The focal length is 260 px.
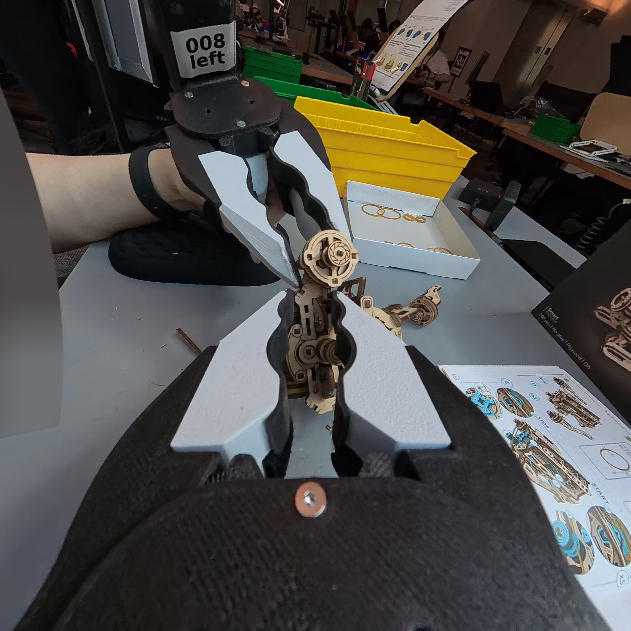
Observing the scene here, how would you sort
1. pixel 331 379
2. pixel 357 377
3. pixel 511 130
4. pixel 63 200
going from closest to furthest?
pixel 357 377, pixel 331 379, pixel 63 200, pixel 511 130

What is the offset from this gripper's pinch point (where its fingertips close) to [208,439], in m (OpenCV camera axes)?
(-0.025, 0.044, -0.089)

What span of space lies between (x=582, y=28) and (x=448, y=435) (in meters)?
8.317

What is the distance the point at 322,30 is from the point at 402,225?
6.486 metres

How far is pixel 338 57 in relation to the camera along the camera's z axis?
3.983 meters

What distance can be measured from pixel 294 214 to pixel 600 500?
0.292m

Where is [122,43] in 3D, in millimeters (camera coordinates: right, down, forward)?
(-341, -479, 467)

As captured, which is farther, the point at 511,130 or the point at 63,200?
the point at 511,130

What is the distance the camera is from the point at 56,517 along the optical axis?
138 mm

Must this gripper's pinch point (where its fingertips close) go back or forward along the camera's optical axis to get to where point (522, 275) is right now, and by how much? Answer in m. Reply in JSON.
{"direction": "forward", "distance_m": 0.244}

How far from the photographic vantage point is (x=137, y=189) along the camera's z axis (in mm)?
246

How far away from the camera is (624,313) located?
246mm

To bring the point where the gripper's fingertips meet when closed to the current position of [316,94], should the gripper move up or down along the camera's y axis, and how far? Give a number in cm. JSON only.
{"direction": "up", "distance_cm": 59.1}

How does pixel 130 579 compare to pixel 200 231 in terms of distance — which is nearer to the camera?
pixel 130 579

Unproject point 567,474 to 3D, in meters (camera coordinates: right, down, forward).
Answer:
(0.178, 0.112, 0.186)

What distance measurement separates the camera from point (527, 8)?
4.970 metres

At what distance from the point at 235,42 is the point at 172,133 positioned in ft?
0.236

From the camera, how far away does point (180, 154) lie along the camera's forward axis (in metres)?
0.161

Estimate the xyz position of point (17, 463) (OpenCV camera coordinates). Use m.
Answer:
(-0.169, 0.084, 0.150)

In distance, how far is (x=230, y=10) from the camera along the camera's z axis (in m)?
0.150

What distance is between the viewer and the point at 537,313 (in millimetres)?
328

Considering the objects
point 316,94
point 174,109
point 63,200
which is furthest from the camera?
point 316,94

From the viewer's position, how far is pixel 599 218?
1.308 m

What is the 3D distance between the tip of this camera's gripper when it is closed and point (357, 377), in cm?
8.0

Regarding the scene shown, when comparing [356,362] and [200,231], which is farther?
[200,231]

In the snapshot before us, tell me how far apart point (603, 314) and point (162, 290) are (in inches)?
17.10

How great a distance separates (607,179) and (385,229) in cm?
160.7
